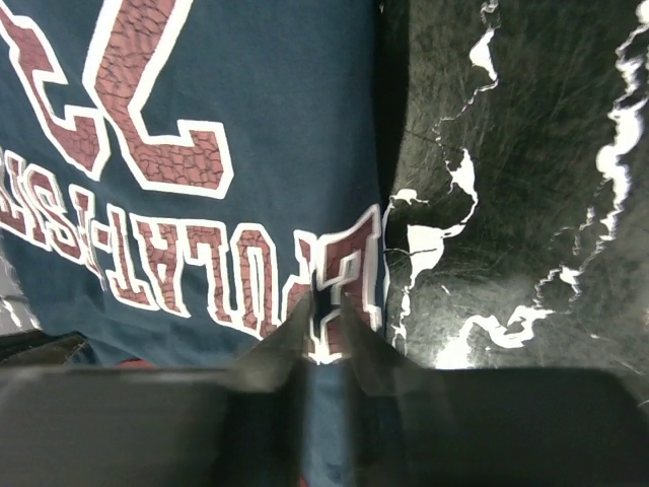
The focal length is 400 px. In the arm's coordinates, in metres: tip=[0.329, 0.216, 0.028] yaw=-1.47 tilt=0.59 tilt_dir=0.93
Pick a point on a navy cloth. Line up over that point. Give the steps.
Navy cloth: pixel (276, 70)
Where the gripper would land: (323, 299)
Gap right in the image ≈ -0.015 m
Gap up in the image ≈ 0.078 m
Image right, in the arm's axes = (cos(yaw), sin(yaw)) = (cos(-1.47), sin(-1.47)) = (0.101, -0.995)
Image up, in the arm's axes = (-sin(yaw), cos(yaw)) = (0.995, 0.101)
Move = gap right × image right + gap up × image up = -0.015 × (0.101, -0.995) + 0.078 × (0.995, 0.101) = (0.076, 0.023) m
New position = tip + move = (0.329, 0.216) + (0.076, 0.023) = (0.405, 0.239) m
Length of the move = √(0.076² + 0.023²) = 0.079 m
Lined up already (within 0.02 m)? 0.079 ≥ 0.02, so no
